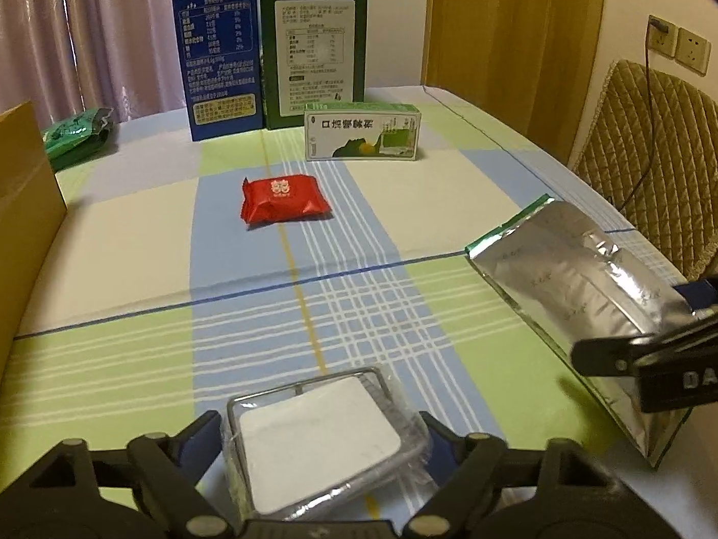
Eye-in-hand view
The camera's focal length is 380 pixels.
Suppose the picture is reflected across a vertical line. Would the crinkled silver foil pouch then sit to the right or left of the little red packet near x=284, y=197? Return JSON.
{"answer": "left"}
From the camera's view, can you rule out the little red packet near x=284, y=197 being to the right of the crinkled silver foil pouch? Return JSON.
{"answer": "yes"}
